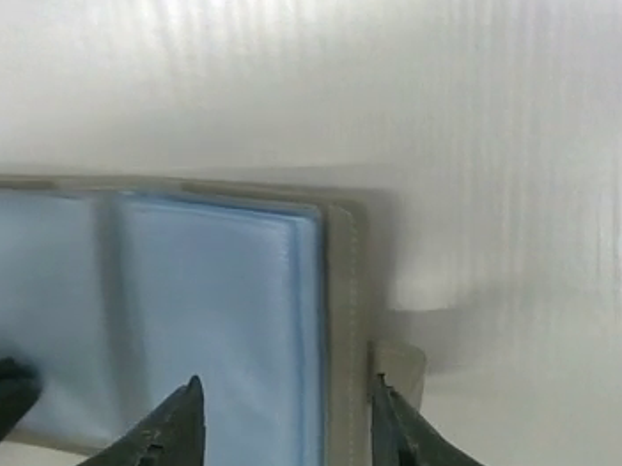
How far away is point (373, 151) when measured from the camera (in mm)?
194

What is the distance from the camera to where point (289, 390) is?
0.206 m

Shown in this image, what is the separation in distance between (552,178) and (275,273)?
78mm

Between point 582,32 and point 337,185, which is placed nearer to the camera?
point 582,32

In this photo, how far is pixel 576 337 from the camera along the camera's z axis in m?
0.193

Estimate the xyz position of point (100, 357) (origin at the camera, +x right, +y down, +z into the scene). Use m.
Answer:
(-0.071, 0.042, 0.230)

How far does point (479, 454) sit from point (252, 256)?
0.094 metres

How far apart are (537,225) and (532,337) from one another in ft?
0.108

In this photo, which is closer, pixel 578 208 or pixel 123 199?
pixel 578 208

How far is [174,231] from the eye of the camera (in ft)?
0.672

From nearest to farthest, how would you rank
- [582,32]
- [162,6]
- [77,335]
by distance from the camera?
[582,32]
[162,6]
[77,335]

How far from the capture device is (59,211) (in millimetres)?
220

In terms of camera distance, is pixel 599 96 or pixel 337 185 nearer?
pixel 599 96

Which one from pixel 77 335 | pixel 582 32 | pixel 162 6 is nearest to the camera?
pixel 582 32

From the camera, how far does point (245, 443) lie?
0.704 feet

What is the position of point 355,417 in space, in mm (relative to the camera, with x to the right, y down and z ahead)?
(14, 58, 214)

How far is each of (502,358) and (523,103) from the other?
0.072m

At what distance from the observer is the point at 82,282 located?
224mm

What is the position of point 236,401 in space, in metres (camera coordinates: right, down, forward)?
(-0.023, 0.052, 0.212)

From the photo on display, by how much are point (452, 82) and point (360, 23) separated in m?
0.028

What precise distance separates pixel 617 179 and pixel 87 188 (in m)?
0.154

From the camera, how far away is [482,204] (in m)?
0.190

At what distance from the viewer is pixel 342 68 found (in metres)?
0.190
